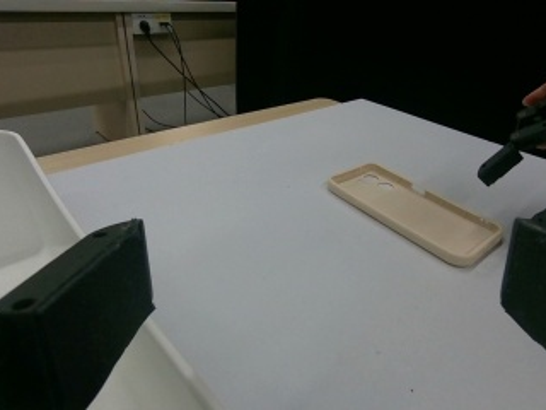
The distance between the lens and the case at <418, 210> is 0.37 metres.
Along the optical axis, point <193, 74> is offset behind point <307, 98> by 0.31 metres.
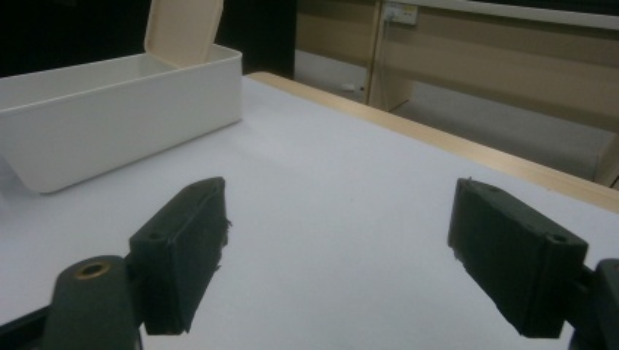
The distance between the lens and point <307, 223> is 0.30 metres.
Along the optical axis, point <535, 117> is offset behind point <151, 28> by 1.68 metres.
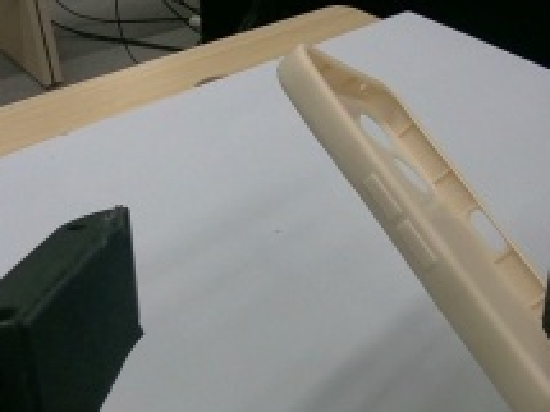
The distance between the lens and point <159, 310> is 0.28 metres.
Along the optical axis, point <423, 3> is offset behind the case at <423, 226> by 1.00 metres.
